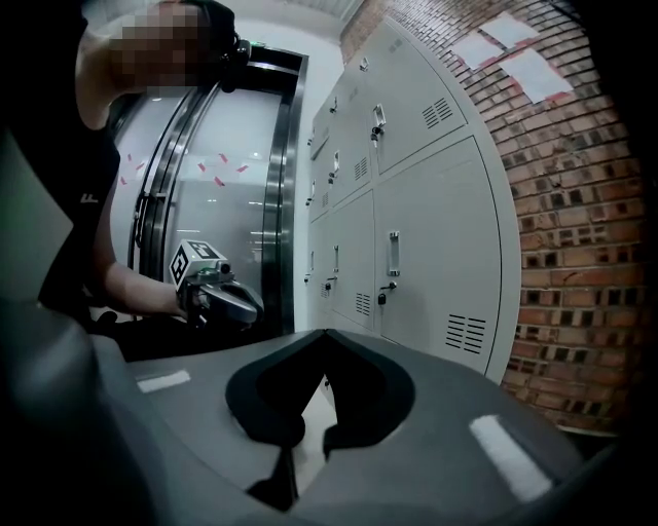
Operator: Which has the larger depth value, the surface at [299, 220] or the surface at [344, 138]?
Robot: The surface at [299, 220]
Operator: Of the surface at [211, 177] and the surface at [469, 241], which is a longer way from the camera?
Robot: The surface at [211, 177]
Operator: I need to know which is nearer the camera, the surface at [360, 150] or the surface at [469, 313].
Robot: The surface at [469, 313]
